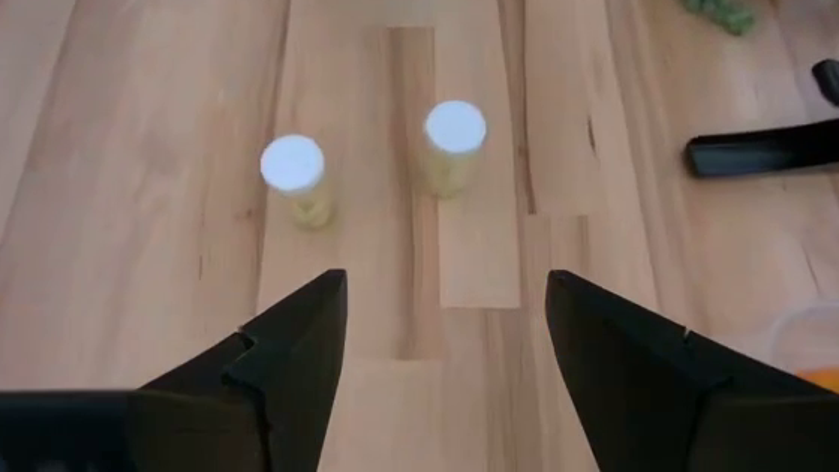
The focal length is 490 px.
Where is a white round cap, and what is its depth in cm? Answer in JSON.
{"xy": [456, 126], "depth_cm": 21.4}
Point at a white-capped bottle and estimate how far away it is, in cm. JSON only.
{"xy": [292, 158], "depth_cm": 20.7}
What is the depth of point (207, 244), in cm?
25.6
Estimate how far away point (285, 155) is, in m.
0.21
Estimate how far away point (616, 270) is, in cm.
25.5
